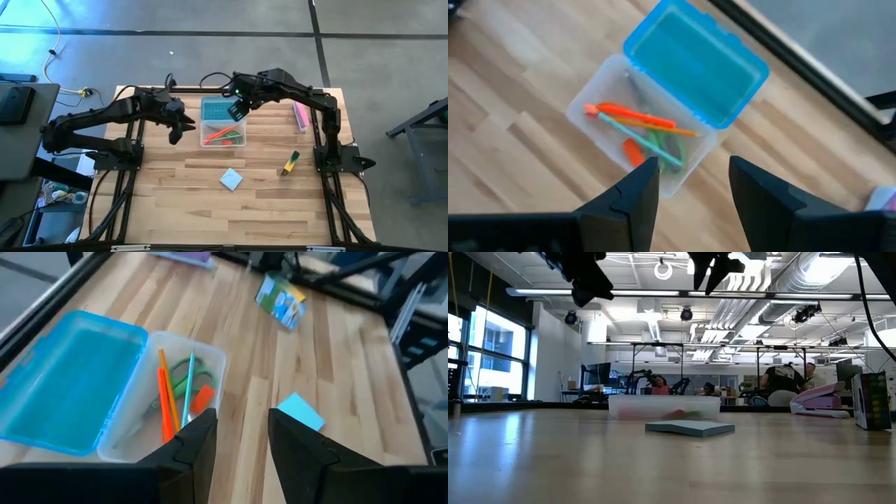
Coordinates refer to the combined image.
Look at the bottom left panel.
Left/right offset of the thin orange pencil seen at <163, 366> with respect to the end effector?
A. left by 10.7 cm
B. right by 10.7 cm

A.

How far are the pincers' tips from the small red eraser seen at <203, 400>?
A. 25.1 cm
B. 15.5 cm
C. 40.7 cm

A.

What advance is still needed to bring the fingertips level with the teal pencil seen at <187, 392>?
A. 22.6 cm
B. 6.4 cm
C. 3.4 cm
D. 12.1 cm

A.

